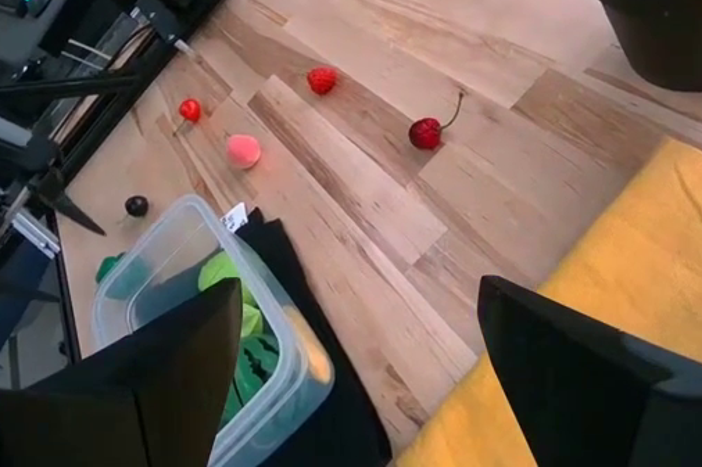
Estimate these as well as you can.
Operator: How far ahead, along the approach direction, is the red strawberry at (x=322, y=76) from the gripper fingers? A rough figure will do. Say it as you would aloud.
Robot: Thirty-three centimetres
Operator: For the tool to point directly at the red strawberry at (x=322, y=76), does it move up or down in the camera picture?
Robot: Up
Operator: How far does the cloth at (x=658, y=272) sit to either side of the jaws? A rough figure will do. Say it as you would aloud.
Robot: Right: fifteen centimetres
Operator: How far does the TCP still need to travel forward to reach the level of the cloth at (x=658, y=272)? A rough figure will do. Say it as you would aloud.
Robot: Ten centimetres
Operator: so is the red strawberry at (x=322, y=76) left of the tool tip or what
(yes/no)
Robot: Yes
